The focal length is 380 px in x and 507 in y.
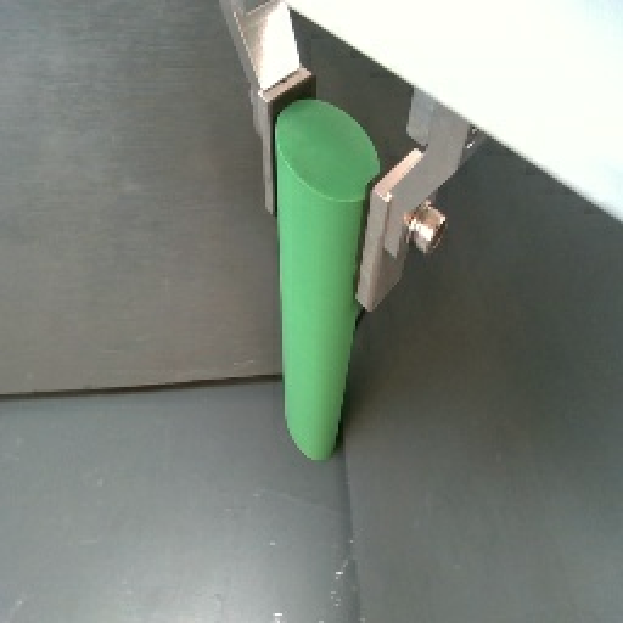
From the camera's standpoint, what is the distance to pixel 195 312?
237mm

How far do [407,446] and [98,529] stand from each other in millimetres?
171

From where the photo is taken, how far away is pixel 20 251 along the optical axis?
8.92 inches

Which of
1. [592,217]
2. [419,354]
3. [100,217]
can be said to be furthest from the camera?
[100,217]

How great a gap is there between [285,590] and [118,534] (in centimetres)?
9.5

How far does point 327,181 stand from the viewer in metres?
0.118

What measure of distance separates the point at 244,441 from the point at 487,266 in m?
0.156

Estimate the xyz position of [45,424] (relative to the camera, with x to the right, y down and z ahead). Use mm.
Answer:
(-163, 52, 237)

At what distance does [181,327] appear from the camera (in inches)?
9.38

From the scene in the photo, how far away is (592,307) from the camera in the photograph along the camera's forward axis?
0.503 feet

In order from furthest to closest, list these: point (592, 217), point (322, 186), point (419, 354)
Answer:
point (419, 354) > point (592, 217) > point (322, 186)

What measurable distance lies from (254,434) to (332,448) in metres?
0.048

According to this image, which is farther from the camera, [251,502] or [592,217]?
[251,502]

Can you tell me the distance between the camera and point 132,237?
0.751 feet

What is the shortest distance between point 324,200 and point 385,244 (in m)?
0.021

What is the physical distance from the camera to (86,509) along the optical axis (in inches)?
8.41

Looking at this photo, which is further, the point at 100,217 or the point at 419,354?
the point at 100,217

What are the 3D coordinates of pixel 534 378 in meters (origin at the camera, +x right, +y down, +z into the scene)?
(0.098, 0.020, 0.160)

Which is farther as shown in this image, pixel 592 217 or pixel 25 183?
pixel 25 183

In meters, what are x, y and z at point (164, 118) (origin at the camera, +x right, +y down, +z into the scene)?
(-0.081, -0.086, 0.221)

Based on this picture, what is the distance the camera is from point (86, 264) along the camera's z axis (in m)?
0.229

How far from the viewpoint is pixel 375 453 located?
20.4 centimetres

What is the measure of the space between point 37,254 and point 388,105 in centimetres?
22.0
